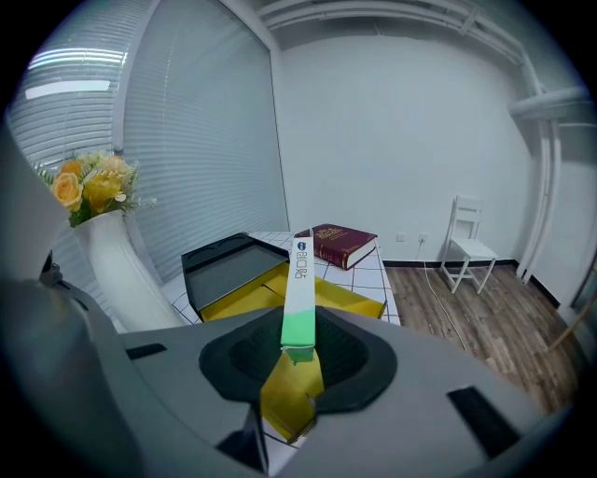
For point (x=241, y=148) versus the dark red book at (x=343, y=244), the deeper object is point (x=241, y=148).
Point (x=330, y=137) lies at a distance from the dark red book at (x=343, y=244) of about 1126 mm.
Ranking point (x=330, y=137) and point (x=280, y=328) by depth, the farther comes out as point (x=330, y=137).
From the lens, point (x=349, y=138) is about 1028 mm away.
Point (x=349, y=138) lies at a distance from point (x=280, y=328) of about 1388 mm.
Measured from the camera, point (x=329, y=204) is 1280 mm away.
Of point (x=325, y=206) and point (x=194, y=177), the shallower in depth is point (x=194, y=177).
